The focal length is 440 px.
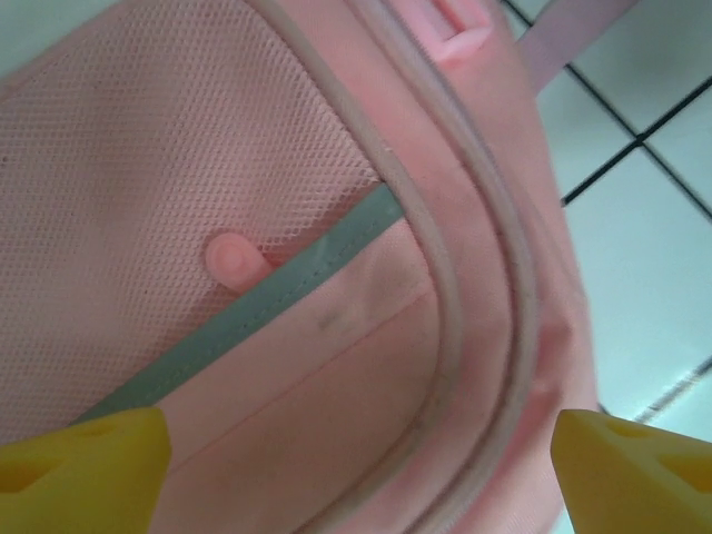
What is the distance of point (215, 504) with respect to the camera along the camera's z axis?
11.8cm

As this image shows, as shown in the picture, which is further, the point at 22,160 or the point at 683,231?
the point at 683,231

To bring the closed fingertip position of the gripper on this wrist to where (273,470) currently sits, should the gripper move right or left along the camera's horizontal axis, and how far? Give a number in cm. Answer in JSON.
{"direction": "left", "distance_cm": 2.3}

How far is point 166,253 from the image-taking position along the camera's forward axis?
0.120 m

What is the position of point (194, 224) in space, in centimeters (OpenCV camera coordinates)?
(-4.3, -1.2, 12.0)

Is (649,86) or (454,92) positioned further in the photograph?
(649,86)

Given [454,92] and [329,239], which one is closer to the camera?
[329,239]

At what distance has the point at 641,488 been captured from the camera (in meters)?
0.066

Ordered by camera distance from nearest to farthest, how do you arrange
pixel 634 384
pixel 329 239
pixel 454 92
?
1. pixel 329 239
2. pixel 454 92
3. pixel 634 384

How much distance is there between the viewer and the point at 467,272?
128 mm

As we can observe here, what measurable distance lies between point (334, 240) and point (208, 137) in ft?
0.147

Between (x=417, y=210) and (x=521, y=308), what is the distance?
0.143 feet

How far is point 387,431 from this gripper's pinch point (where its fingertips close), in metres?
0.027

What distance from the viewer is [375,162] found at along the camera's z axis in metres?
0.113

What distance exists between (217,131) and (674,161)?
8.38 inches

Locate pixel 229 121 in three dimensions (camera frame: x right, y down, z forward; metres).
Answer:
(-0.033, -0.040, 0.118)

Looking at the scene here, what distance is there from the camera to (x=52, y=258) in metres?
0.123

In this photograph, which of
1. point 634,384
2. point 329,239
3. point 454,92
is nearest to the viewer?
point 329,239

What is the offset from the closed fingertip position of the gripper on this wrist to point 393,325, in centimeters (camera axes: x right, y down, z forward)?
(0.9, -1.9, 2.4)

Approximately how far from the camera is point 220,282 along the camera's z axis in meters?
0.119

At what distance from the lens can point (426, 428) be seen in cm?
11.9

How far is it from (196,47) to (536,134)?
0.368ft

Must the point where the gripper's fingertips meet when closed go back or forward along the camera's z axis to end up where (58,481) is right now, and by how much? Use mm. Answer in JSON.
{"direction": "back", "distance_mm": 30}

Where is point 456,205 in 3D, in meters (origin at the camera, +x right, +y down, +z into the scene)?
(0.031, -0.019, 0.131)

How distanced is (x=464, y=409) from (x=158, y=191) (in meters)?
0.104

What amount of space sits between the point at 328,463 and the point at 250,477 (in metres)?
0.021

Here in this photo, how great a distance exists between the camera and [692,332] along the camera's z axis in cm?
20.4
